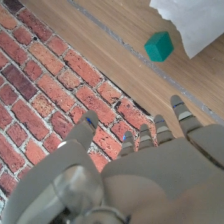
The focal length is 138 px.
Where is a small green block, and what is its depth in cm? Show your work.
Position in the image: (158, 46)
Opposite edges: (153, 34), (165, 59)
Span in the image = √((165 - 153)² + (59 - 34)²) = 28 px
Physical span ≈ 3.6 cm
Distance = focal length · physical span / span in the image = 138 · 3.6 / 28 = 17.7 cm
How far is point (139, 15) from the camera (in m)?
0.191
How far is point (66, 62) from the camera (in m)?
0.560
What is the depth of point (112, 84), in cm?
53.8
